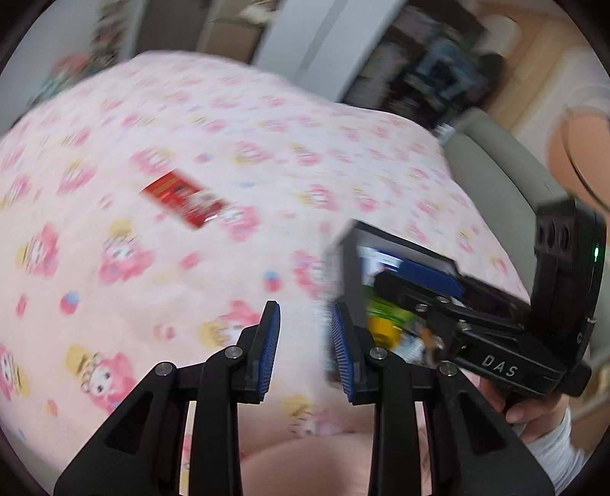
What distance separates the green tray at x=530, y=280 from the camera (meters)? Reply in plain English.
This image doesn't seem to have a green tray in it.

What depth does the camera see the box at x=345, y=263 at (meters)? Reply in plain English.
Approximately 0.356 m.

